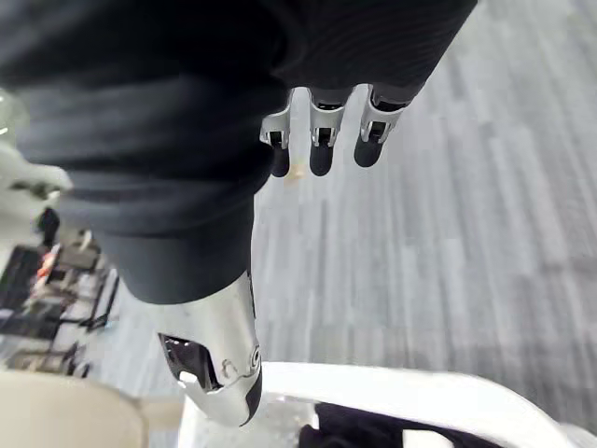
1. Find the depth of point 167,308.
0.061m.
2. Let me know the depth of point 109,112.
0.038m.
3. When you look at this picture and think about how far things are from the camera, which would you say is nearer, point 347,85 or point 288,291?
Point 347,85.
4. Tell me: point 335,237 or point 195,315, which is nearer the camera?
Point 195,315.
